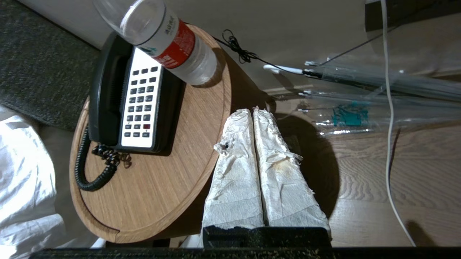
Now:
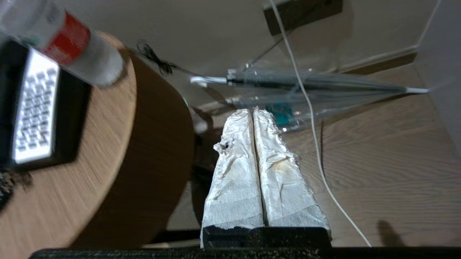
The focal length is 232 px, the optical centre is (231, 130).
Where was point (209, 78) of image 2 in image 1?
[284, 68]
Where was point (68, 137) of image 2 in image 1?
[165, 133]
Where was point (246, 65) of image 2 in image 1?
[327, 58]
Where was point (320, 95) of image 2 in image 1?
[406, 101]
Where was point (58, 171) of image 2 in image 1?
[153, 160]
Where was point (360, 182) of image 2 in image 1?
[432, 202]
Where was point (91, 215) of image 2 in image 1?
[185, 211]
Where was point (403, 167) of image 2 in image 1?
out of view
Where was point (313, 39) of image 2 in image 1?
[416, 38]
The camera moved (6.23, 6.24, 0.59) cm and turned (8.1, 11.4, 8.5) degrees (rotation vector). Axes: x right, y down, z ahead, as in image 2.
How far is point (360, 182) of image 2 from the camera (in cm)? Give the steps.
Match in image 1: (432, 202)
Lens distortion: small
Corrected for the turn = (432, 202) rotated by (-8.1, -11.4, -8.5) degrees = (378, 202)
Parallax in y = 202 - 182 = 20 px
Pixels from centre = 202 - 130 = 72 px
Depth = (focal length * move down - pixels from centre * move ahead) / parallax = (232 * 6.24 - 72 * 0.59) / 20 = (1447.68 - 42.48) / 20 = 1405.2 / 20 = 70.3 cm
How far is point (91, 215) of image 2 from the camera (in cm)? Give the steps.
Match in image 1: (185, 211)
Lens distortion: small
Corrected for the turn = (185, 211) rotated by (-8.1, -11.4, -8.5) degrees = (147, 267)
Parallax in x = 147 - 91 = 56 px
Pixels from centre = 147 - 231 = -84 px
Depth = (focal length * move right - pixels from centre * move ahead) / parallax = (232 * 6.23 - (-84) * 0.59) / 56 = (1445.36 - (-49.56)) / 56 = 1494.92 / 56 = 26.7 cm
